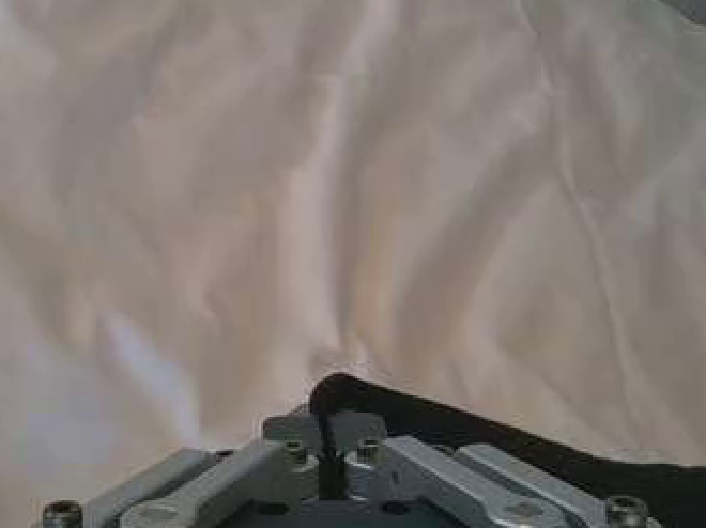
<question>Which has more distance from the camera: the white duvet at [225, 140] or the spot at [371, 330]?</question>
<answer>Measured from the camera, the farther of the spot at [371, 330] and the white duvet at [225, 140] is the white duvet at [225, 140].</answer>
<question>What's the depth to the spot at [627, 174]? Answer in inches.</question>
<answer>The range from the camera to the spot at [627, 174] is 29.2 inches.</answer>
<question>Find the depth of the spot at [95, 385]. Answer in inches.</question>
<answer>The distance between the lens and the spot at [95, 385] is 12.4 inches.</answer>
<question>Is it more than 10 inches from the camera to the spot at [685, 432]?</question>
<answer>yes</answer>
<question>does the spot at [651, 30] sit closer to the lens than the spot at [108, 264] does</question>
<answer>no</answer>
